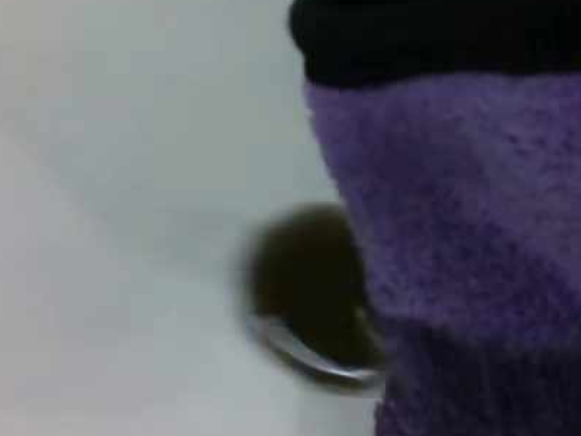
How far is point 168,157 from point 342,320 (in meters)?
0.038

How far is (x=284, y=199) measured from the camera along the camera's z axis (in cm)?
13.7

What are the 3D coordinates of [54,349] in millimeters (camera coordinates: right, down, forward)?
(-40, 22, 154)

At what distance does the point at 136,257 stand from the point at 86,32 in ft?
0.121

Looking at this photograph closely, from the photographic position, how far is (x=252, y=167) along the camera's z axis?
13.7 cm

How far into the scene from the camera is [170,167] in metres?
0.141

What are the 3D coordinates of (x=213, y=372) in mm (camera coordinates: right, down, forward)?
(-13, 25, 147)

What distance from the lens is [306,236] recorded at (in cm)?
13.7

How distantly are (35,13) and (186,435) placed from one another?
0.073 metres

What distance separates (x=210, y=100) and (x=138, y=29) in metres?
0.016

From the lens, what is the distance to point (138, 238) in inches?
5.72

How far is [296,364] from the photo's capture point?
0.142 m

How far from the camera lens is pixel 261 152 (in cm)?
13.6

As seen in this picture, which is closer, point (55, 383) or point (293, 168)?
point (293, 168)

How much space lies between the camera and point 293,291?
0.139 m

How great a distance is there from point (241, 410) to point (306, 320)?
20 mm

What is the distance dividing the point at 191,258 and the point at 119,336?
2.0 cm

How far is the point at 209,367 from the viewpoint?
0.483 feet

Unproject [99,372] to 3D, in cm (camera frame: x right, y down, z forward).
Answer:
(-3.2, 2.6, 15.3)
